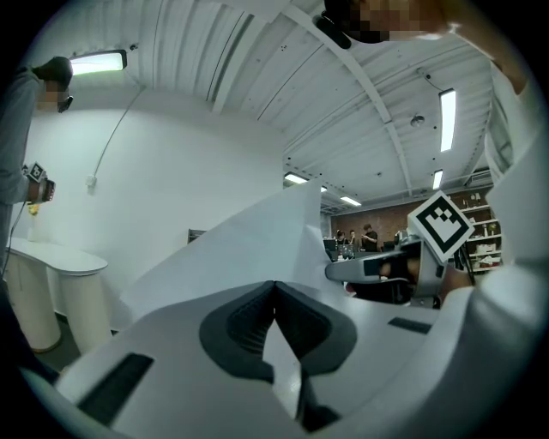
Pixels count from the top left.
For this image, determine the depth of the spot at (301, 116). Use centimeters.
149.7

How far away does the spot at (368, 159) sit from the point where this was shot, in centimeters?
220.5

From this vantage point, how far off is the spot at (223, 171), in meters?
1.191

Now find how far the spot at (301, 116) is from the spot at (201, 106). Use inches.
51.0

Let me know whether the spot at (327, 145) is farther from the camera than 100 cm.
Yes.

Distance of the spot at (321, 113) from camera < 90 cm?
No.

